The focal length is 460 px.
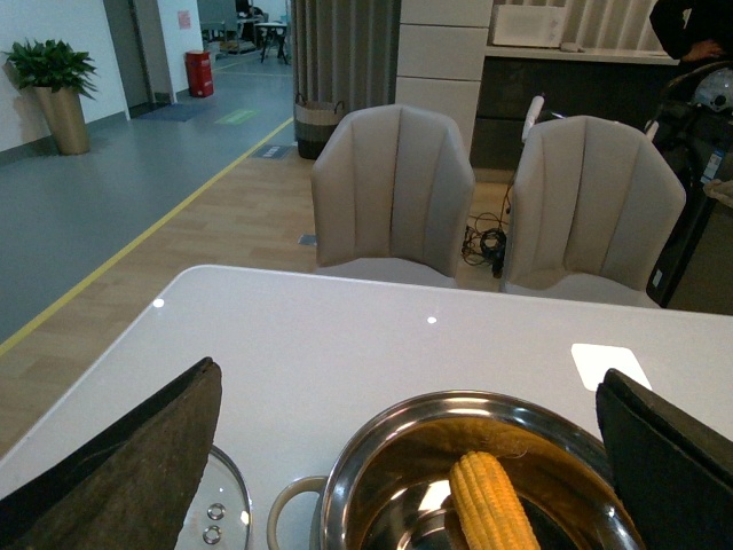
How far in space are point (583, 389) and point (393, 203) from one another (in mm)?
965

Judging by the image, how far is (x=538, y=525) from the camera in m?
0.38

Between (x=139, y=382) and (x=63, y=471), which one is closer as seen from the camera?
(x=63, y=471)

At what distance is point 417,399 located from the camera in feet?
1.26

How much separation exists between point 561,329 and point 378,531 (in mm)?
476

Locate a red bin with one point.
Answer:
(201, 75)

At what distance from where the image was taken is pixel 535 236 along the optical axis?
136.3cm

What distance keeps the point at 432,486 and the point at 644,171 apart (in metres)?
1.25

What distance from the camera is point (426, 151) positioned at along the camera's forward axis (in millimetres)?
1359

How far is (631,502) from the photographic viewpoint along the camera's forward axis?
0.289ft

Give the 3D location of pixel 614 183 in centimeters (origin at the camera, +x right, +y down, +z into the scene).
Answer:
(72.5, -28.6, 132.2)

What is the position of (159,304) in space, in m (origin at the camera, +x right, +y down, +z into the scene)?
(-0.342, 0.037, 0.758)

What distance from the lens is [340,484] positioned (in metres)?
0.32

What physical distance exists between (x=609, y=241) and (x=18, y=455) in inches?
58.00

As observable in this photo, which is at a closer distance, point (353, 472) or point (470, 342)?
point (353, 472)

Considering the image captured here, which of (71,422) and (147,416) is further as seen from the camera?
(71,422)

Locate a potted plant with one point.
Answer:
(52, 93)

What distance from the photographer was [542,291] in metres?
1.37

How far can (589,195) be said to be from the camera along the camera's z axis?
1352 millimetres
